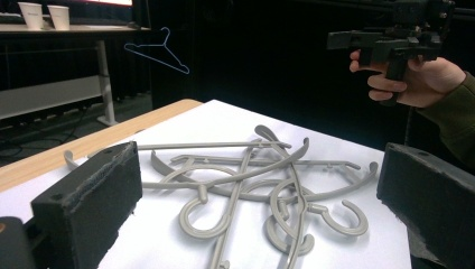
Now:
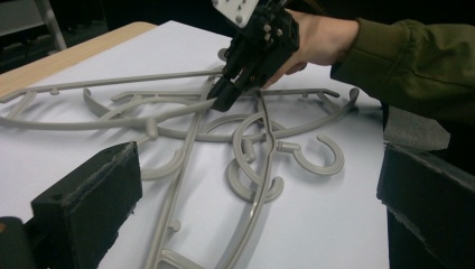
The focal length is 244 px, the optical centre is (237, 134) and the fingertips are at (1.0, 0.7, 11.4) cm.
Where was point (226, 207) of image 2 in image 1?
[265, 257]
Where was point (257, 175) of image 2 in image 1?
[291, 229]
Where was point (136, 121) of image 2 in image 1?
[190, 185]
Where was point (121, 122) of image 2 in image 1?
[178, 185]
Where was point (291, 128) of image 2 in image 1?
[319, 193]
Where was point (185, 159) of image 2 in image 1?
[231, 213]
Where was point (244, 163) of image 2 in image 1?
[280, 219]
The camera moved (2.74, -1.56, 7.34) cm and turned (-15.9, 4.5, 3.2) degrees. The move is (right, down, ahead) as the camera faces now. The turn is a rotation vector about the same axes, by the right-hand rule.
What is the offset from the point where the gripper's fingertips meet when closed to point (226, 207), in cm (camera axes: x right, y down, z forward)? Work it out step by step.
In image 1: (265, 257)
Lens distortion: small
With the camera's turn undone = (265, 257) rotated by (15.9, -4.5, -3.2) degrees = (248, 179)
Shift in y = 179 - 207 = -28 px
Pixels from centre = 179 - 134 = 45 px
Depth = (focal length * move down - pixels from centre * move ahead) / shift = (244 * (-1.56) - 45 * 7.34) / (-28) = (-380.64 - 330.3) / (-28) = -710.94 / (-28) = 25.4 cm
Right of the camera = (x - centre x) * depth / focal length = (226 - 237) * 25.4 / 244 = -1.1 cm
Down from the camera = (y - centre y) * depth / focal length = (207 - 134) * 25.4 / 244 = 7.6 cm
From the fingertips = (right, down, depth) - fingertips = (-1.1, 7.6, 25.4) - (1.0, 0.7, 11.4) = (-2.1, 6.9, 14.0) cm
Would the fingertips close on that exact spot? no
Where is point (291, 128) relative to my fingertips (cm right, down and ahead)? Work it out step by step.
In image 1: (319, 193)
Lens distortion: small
With the camera's turn undone = (319, 193) rotated by (15.9, -4.5, -3.2) degrees = (298, 120)
Shift in y = 120 - 128 = -8 px, too small to triangulate
Estimated depth ~ 33.9 cm
Right of the camera = (x - centre x) * depth / focal length = (291 - 237) * 33.9 / 244 = 7.5 cm
Down from the camera = (y - centre y) * depth / focal length = (128 - 134) * 33.9 / 244 = -0.8 cm
From the fingertips = (right, down, depth) - fingertips = (7.5, -0.8, 33.9) - (1.0, 0.7, 11.4) = (6.5, -1.5, 22.5) cm
Would the fingertips close on that exact spot? no
